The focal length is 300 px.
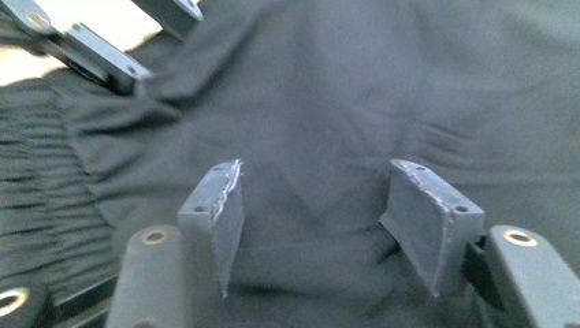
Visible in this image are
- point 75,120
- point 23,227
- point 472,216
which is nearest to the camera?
point 472,216

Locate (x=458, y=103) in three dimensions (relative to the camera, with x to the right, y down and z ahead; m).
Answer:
(0.078, -0.028, 0.136)

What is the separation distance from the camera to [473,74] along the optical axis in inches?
5.86

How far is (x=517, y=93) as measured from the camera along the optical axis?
0.14 meters

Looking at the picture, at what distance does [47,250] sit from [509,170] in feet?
0.58

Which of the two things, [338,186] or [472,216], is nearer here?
[472,216]

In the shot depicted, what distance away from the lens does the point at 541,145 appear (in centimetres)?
11.9

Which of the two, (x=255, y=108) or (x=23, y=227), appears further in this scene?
(x=255, y=108)

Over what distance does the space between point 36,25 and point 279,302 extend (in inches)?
5.58

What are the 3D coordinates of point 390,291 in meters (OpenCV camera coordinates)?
(0.031, 0.040, 0.091)

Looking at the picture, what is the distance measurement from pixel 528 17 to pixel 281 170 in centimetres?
16.6

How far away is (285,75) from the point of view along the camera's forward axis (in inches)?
6.61

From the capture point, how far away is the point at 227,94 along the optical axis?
16.7cm

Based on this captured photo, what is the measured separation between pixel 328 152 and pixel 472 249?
7.2cm

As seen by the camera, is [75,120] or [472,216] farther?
[75,120]

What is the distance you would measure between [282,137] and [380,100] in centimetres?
5.1

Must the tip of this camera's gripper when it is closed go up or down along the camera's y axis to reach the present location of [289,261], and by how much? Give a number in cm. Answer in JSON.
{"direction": "down", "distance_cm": 2.6}

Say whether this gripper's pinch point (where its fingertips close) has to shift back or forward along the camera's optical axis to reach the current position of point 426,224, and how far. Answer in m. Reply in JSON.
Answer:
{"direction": "back", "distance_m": 0.033}

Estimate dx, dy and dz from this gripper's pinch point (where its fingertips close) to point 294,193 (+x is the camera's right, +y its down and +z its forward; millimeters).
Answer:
(-7, 5, 8)

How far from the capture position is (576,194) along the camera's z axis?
0.10m

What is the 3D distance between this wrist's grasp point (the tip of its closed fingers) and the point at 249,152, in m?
0.04

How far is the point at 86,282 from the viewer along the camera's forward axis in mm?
103

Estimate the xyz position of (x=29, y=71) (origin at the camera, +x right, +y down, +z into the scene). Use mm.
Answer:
(-167, -59, 190)

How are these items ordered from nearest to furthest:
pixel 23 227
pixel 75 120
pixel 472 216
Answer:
pixel 472 216
pixel 23 227
pixel 75 120

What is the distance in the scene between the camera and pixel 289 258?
0.326 feet

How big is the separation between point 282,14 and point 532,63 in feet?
0.46

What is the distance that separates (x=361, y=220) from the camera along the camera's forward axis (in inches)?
4.22
